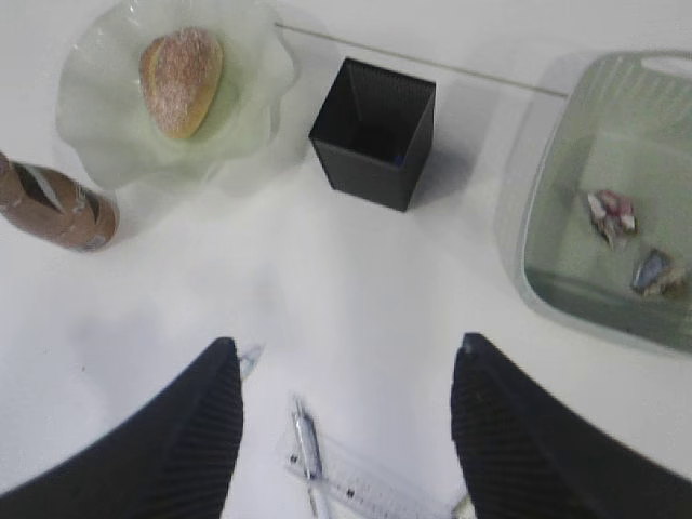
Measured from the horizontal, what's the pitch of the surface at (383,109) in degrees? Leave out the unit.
90
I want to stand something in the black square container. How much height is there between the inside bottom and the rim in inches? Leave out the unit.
3.9
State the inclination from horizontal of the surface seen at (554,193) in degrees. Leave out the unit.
7
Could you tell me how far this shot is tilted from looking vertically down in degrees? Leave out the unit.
16
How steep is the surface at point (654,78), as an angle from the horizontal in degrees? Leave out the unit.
77
